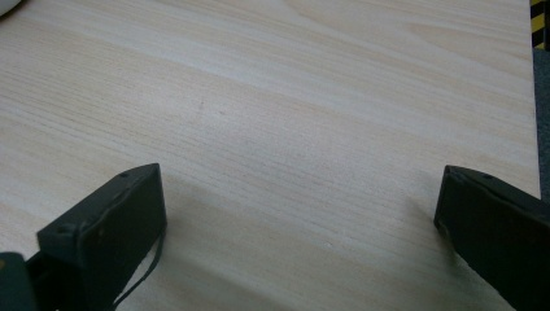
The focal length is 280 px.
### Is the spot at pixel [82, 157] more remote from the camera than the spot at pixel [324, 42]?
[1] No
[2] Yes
[1] No

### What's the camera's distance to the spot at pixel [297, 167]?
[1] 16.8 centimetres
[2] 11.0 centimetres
[2] 11.0 centimetres

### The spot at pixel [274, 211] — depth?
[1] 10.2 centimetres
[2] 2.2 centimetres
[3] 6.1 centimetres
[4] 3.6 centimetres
[1] 10.2 centimetres

